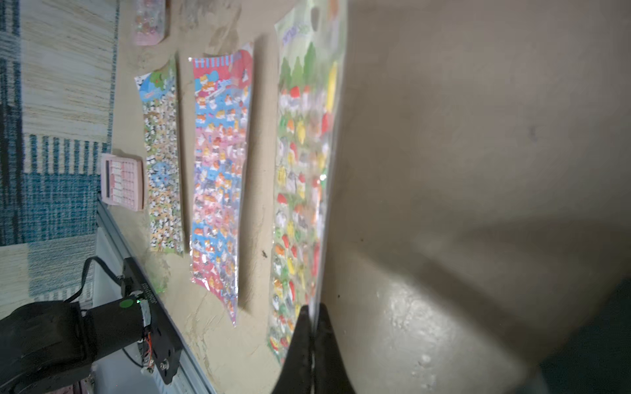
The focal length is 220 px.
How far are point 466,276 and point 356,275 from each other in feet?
0.190

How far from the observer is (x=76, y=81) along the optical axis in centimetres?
40.7

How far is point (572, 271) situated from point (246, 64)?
220mm

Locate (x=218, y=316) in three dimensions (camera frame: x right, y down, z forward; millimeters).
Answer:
(-98, 119, 235)

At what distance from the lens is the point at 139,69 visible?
1.074 feet

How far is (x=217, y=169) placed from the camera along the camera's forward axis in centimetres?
22.5

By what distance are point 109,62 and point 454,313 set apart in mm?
636

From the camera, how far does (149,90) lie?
11.63 inches

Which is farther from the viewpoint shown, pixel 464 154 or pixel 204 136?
pixel 204 136

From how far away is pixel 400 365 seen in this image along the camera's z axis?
0.415 feet

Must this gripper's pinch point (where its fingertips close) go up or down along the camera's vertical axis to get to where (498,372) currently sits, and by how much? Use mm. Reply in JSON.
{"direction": "down", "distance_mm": 25}

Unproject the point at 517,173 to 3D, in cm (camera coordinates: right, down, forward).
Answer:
(8.8, -0.9, 9.5)

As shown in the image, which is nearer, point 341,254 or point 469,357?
point 469,357

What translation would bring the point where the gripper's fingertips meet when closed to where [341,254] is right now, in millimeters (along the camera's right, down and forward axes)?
(19, -14, 50)

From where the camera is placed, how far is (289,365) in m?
0.065

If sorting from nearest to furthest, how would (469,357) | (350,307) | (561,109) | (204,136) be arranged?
(561,109) → (469,357) → (350,307) → (204,136)

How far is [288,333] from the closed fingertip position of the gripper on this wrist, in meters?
0.080

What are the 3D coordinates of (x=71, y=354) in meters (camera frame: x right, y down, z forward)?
(-0.279, 0.172, 0.257)

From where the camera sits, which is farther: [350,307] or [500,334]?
[350,307]

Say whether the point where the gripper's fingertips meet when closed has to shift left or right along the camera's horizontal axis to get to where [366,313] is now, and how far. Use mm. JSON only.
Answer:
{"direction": "right", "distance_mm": 33}

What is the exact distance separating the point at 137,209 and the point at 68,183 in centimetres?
26.4

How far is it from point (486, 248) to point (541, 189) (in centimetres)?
3.1

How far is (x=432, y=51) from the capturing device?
111 mm

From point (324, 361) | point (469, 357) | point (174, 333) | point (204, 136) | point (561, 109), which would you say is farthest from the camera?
point (174, 333)

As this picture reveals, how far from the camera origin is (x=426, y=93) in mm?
114

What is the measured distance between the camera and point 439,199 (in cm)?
11.2
